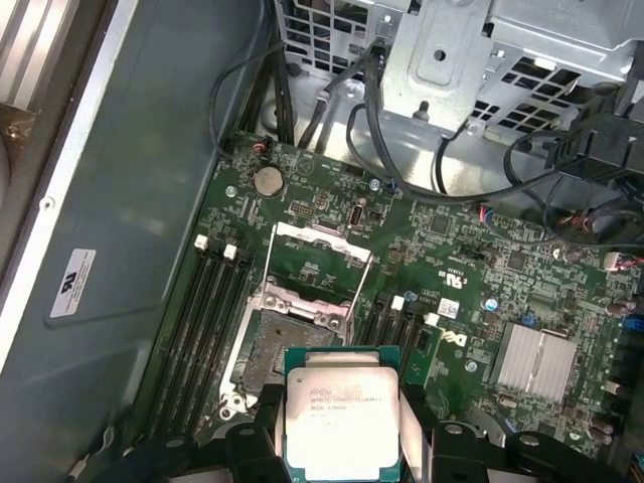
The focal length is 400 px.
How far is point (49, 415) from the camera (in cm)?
18.6
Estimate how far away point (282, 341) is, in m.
0.271
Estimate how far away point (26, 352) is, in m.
0.153
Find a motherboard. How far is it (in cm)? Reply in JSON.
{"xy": [501, 326], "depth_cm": 27.2}
